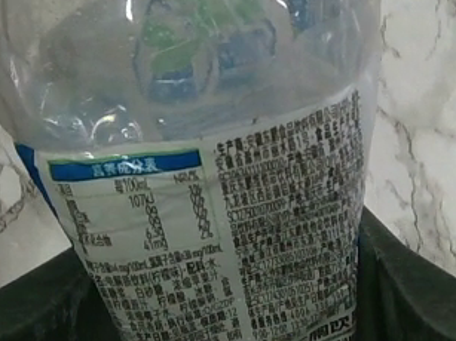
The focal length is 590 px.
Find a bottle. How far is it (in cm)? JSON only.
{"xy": [181, 80], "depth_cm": 7.7}
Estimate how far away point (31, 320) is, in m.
0.074
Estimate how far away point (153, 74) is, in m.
0.077
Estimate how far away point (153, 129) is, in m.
0.078
